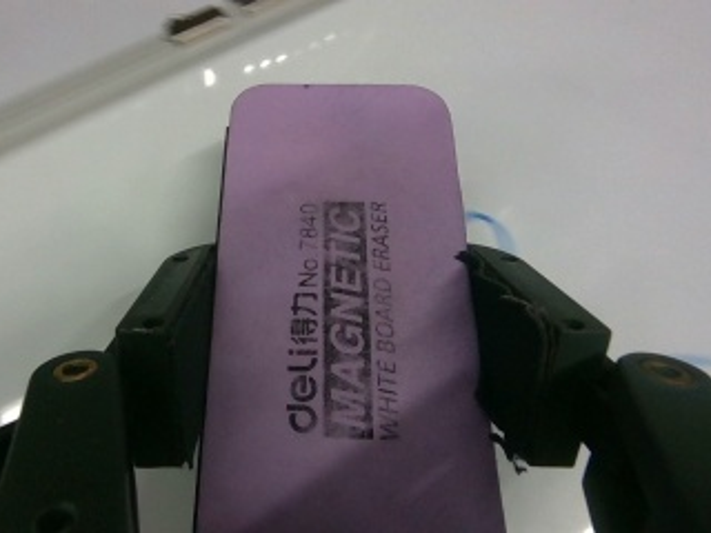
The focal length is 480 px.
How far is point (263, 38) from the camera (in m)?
0.16
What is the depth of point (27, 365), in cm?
11.7
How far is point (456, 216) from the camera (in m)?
0.09
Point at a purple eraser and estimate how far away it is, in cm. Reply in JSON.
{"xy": [347, 447], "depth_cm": 7.6}
